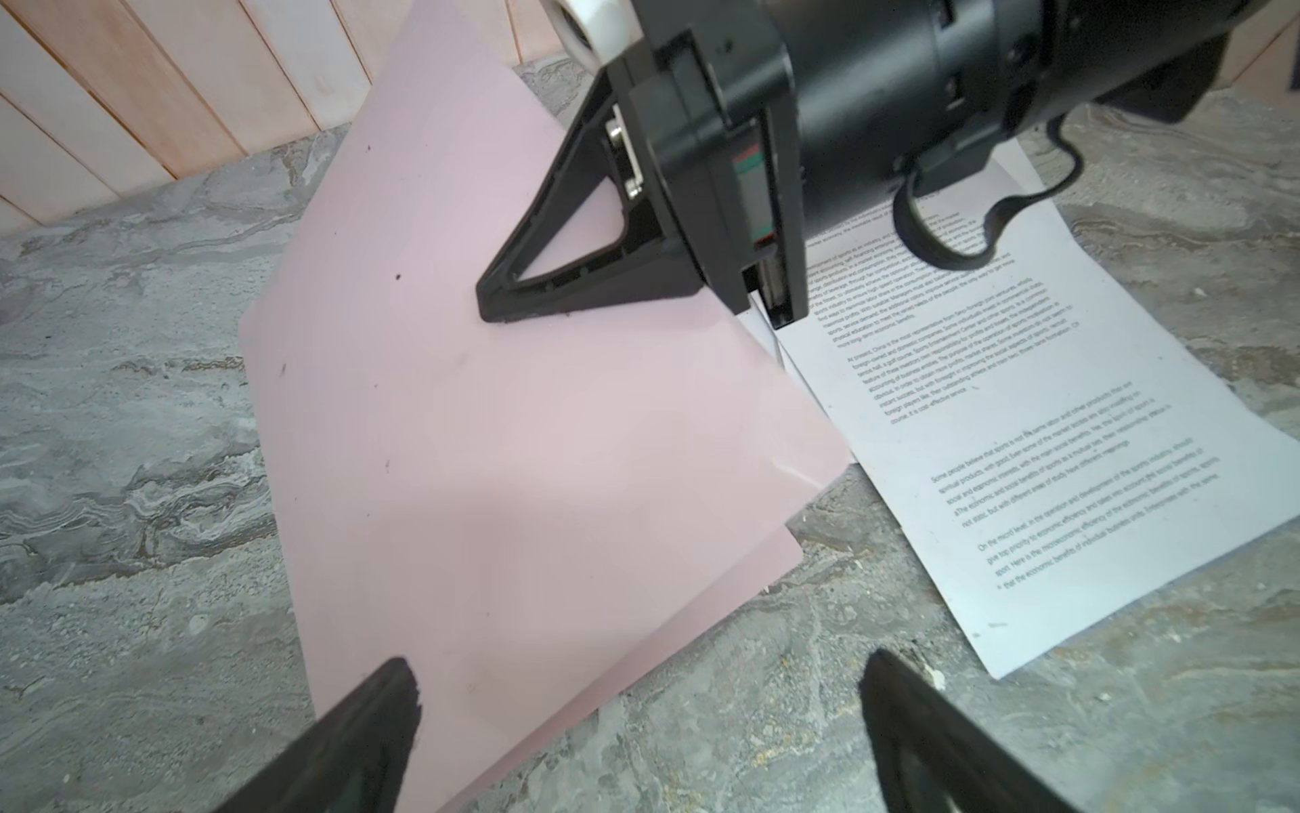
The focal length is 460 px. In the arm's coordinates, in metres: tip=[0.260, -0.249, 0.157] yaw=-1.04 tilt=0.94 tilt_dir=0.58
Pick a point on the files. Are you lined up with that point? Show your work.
Files: at (1020, 435)
Where the gripper would land if lowered vertically: (651, 674)
Gap right in the picture: about 0.219 m
Gap up in the picture: about 0.114 m
Picture right, in the arm's axes = (cos(yaw), sin(yaw)) = (cos(-1.04), sin(-1.04)) = (0.506, -0.862)
Picture up, in the arm's axes = (-sin(yaw), cos(yaw)) = (0.862, 0.506)
Move = gap right * picture right + gap up * picture up = 0.219 * (0.506, -0.862) + 0.114 * (0.862, 0.506) = (0.209, -0.131) m
New position = tip + move = (0.260, -0.249) + (0.209, -0.131) = (0.469, -0.380) m
Distance to move = sqrt(0.209^2 + (-0.131)^2) = 0.247 m
Lined up (within 0.02 m)? 0.247 >= 0.02, so no
